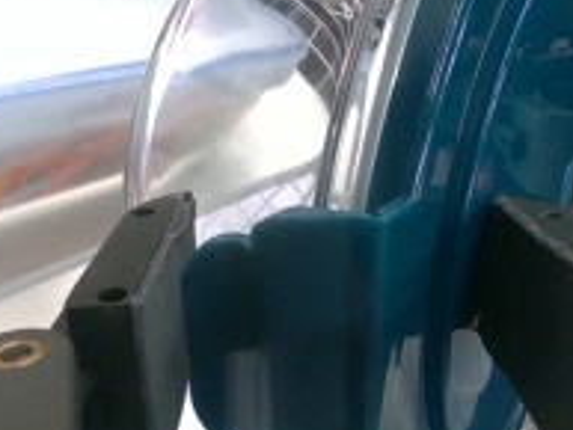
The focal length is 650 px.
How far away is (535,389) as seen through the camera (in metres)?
0.094

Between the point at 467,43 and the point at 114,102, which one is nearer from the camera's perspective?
the point at 467,43

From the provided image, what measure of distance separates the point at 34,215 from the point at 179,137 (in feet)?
0.359

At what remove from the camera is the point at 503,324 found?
106 millimetres

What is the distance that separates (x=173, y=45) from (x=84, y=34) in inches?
2.47

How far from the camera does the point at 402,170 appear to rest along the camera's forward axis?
0.310 feet

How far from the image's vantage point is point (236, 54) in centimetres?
13.2

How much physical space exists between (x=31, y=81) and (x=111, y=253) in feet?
0.338

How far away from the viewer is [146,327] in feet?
0.265

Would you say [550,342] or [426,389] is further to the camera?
[426,389]

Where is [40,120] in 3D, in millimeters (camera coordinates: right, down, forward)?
(-70, -27, 186)

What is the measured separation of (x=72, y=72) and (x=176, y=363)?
11.9 centimetres

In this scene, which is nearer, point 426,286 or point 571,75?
point 426,286

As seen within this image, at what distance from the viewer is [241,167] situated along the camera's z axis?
0.123 meters

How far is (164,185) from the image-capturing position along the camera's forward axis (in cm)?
14.1

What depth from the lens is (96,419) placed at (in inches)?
3.12

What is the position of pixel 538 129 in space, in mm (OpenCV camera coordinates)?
(58, -20, 148)
